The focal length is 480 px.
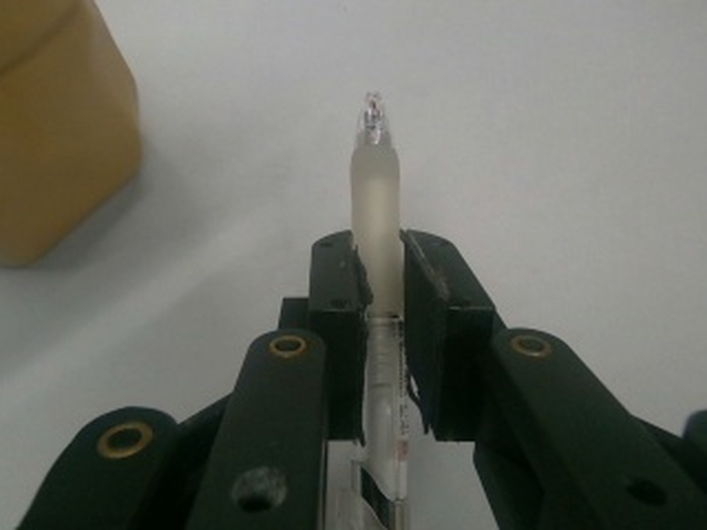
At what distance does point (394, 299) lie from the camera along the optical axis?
95mm

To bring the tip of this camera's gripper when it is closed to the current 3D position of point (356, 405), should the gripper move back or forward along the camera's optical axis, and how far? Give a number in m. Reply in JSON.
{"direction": "back", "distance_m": 0.032}

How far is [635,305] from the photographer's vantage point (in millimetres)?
144

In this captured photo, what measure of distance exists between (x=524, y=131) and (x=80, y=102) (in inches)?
5.35

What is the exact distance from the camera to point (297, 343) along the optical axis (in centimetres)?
7.4

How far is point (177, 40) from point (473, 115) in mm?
108

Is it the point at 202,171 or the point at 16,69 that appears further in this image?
the point at 202,171

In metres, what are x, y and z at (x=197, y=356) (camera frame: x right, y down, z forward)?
(-0.041, 0.024, 0.123)

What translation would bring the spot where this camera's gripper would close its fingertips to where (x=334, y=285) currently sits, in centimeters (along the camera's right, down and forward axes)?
(-0.7, -0.4, -2.9)

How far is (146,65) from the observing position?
0.527 feet

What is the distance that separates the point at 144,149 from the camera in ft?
0.483

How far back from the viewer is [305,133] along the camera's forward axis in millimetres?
157

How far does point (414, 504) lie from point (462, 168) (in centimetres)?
10.1

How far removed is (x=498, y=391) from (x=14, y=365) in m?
0.117

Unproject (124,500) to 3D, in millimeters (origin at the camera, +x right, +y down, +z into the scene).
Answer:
(-24, 25, 49)

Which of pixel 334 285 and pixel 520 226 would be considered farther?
pixel 520 226

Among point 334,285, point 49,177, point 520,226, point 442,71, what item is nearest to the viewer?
point 334,285

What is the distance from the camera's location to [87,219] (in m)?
0.135

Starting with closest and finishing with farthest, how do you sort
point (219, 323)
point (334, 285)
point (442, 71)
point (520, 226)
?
1. point (334, 285)
2. point (219, 323)
3. point (520, 226)
4. point (442, 71)

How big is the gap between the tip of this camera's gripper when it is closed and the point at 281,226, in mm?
42

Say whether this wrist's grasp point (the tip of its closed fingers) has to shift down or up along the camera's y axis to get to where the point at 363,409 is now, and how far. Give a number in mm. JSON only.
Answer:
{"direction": "down", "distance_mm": 18}

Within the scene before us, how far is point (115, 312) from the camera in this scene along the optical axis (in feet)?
0.412

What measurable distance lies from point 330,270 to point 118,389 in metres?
0.069

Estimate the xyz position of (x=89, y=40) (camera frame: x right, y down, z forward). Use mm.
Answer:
(-56, -48, 99)

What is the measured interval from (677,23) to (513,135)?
3.96 inches

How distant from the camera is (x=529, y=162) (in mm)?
162
